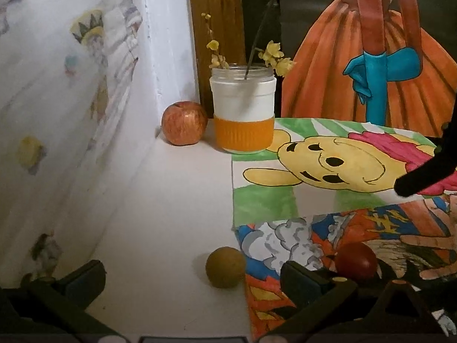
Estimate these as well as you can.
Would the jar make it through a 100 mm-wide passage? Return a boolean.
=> True
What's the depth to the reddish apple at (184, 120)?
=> 349 mm
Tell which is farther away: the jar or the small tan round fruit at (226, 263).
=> The jar
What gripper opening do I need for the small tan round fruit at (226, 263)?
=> 26 mm
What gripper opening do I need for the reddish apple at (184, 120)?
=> 63 mm
